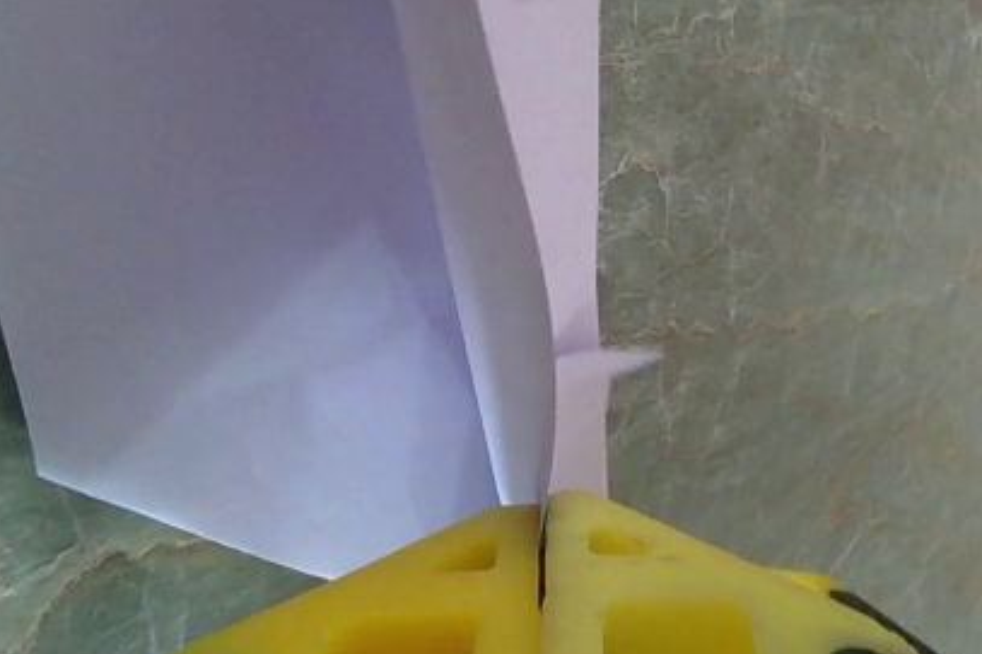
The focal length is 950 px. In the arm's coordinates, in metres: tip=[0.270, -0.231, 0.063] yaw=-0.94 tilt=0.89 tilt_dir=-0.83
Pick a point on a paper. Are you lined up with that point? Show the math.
Paper: pixel (266, 76)
Spot straight below the gripper: (277, 382)
Gap right in the picture ≈ 0.005 m
Gap up in the picture ≈ 0.039 m
Picture right, in the arm's axes = (cos(yaw), sin(yaw)) = (cos(-0.94), sin(-0.94)) = (0.590, -0.808)
Picture up, in the arm's axes = (-sin(yaw), cos(yaw)) = (0.808, 0.590)
Move = gap right × picture right + gap up × picture up = 0.005 × (0.590, -0.808) + 0.039 × (0.808, 0.590) = (0.034, 0.019) m
Target = tip + move = (0.270, -0.231) + (0.034, 0.019) = (0.304, -0.212) m
Length of the move = √(0.034² + 0.019²) = 0.039 m
Lined up (within 0.02 m)? 0.039 ≥ 0.02, so no
